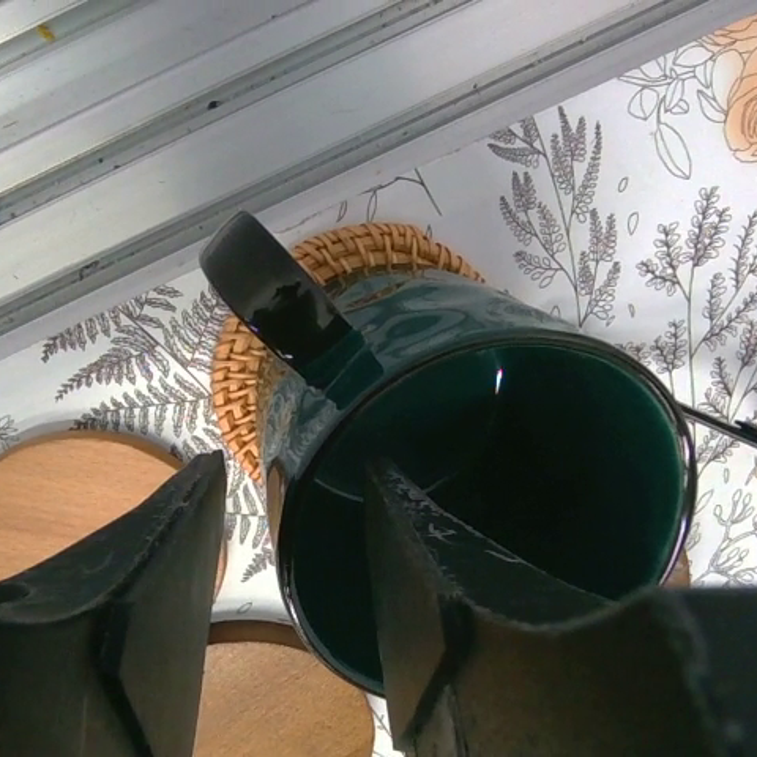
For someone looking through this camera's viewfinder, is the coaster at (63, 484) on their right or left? left
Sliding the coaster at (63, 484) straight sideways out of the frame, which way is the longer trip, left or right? right
